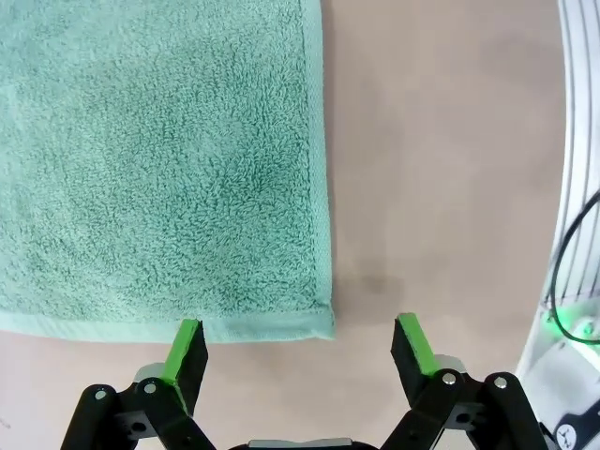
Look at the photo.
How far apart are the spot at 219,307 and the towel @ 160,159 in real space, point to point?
3.0 in

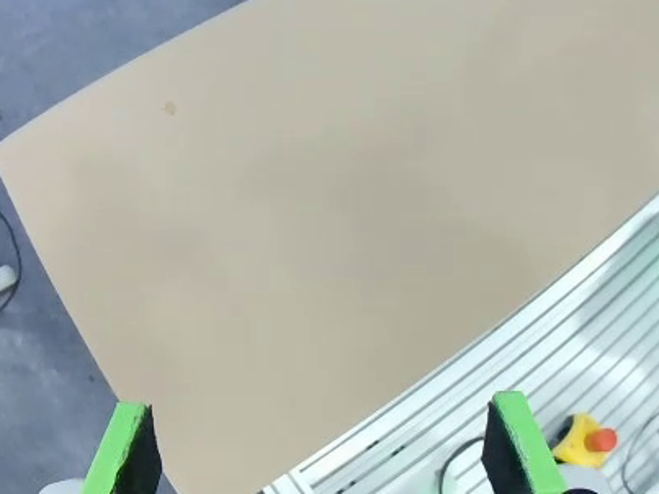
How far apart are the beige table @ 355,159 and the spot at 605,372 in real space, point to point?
21.7 in

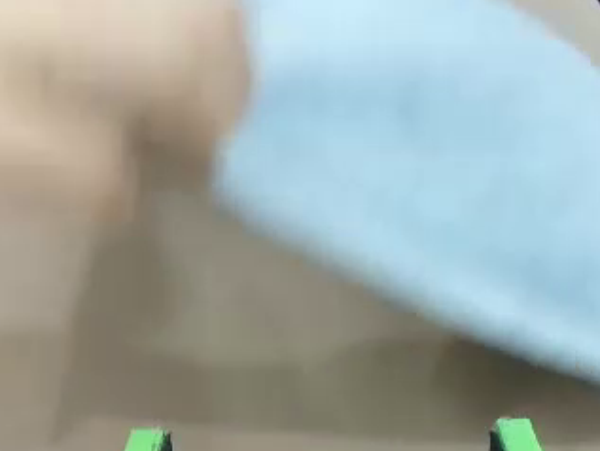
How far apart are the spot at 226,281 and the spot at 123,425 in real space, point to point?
4.2 in

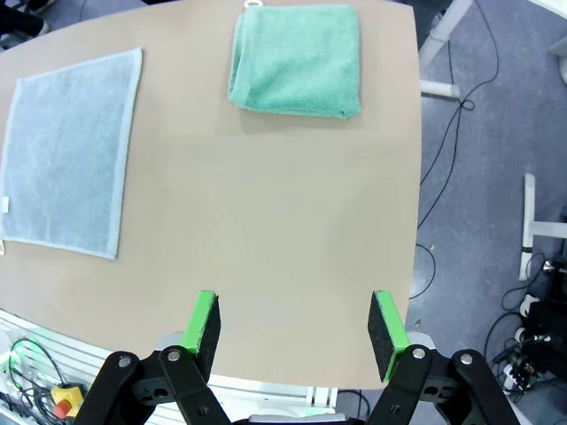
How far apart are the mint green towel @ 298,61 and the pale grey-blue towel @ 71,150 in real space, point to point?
15.7 in

